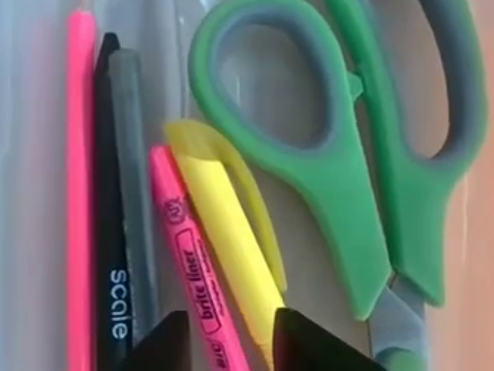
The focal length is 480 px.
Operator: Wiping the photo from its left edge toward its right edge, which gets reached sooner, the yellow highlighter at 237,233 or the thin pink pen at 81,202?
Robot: the thin pink pen
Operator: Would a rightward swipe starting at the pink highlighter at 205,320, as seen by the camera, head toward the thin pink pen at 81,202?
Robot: no
